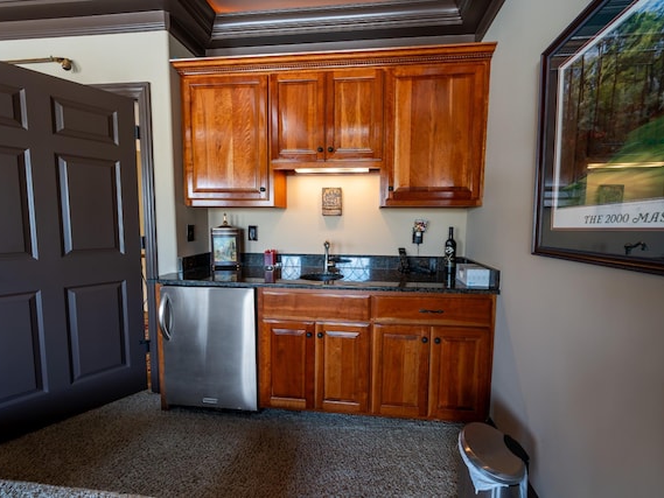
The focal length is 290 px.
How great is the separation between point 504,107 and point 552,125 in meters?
0.56

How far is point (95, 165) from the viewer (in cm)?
207

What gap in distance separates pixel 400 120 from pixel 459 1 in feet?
3.01

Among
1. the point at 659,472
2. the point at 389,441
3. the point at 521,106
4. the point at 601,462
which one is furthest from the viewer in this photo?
the point at 389,441

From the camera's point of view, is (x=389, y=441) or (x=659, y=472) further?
(x=389, y=441)

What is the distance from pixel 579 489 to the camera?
1022 mm

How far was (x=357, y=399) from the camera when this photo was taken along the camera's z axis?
74.2 inches

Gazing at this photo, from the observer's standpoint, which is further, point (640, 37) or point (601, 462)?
point (601, 462)

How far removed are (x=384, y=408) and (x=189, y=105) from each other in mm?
2560

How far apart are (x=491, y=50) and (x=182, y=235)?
2516mm

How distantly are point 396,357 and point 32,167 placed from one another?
2.51 metres

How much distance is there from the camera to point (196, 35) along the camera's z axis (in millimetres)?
2332

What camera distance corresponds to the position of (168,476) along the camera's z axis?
155cm

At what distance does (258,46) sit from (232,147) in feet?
3.14

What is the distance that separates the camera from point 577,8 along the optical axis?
1.05 m

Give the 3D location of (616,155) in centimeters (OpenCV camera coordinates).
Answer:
(87, -29, 86)

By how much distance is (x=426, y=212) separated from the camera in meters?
2.38

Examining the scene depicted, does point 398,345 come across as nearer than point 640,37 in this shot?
No

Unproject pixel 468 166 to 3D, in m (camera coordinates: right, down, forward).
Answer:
(0.94, -0.56, 1.95)

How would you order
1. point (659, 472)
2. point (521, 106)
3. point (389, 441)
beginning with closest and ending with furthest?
point (659, 472) < point (521, 106) < point (389, 441)

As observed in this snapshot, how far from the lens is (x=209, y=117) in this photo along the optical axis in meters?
2.23

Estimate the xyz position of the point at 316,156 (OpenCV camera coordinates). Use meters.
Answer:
(-0.10, -0.66, 2.11)

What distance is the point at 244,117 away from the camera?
7.14ft
